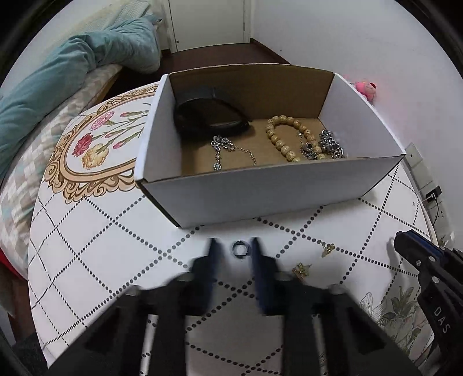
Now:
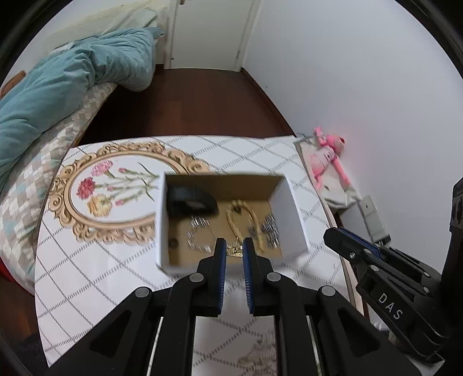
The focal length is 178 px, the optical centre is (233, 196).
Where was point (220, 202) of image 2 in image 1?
[256, 120]
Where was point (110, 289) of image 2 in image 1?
[96, 260]
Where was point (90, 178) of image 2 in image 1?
[88, 133]
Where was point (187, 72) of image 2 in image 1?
[196, 51]
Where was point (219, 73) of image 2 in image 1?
[228, 46]
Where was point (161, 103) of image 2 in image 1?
hidden
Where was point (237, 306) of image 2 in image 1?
[304, 271]
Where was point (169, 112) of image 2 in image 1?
hidden
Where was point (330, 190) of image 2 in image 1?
hidden
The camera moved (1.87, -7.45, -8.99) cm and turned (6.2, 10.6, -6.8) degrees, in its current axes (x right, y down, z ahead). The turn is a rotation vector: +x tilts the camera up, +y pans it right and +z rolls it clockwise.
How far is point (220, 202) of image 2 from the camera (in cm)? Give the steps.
In image 1: (256, 120)
Lens distortion: too large to triangulate
Depth by eye ≈ 28.9 cm
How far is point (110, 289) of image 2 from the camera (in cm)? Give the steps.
In image 1: (96, 260)
Lens distortion: too large to triangulate
Depth by eye ≈ 17.8 cm
